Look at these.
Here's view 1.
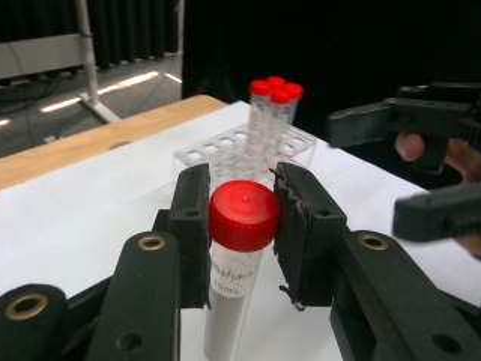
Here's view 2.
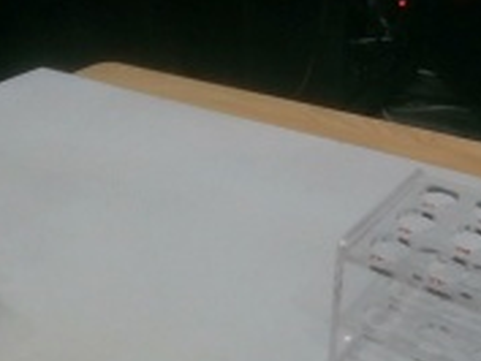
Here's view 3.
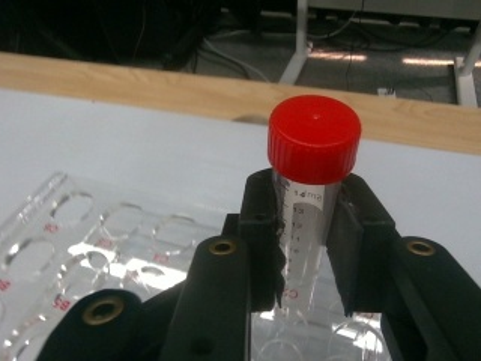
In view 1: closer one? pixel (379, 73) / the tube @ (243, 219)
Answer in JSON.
{"value": "tube @ (243, 219)"}

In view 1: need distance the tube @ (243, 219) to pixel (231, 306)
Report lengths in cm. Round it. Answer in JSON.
{"value_cm": 4}

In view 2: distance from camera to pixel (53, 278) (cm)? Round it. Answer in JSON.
{"value_cm": 35}

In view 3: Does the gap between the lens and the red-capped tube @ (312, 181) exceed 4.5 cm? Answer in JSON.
{"value": true}

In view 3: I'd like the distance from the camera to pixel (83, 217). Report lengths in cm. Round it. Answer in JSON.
{"value_cm": 14}

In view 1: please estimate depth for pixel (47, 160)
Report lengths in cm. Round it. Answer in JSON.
{"value_cm": 44}

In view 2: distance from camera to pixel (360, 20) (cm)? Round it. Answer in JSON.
{"value_cm": 194}

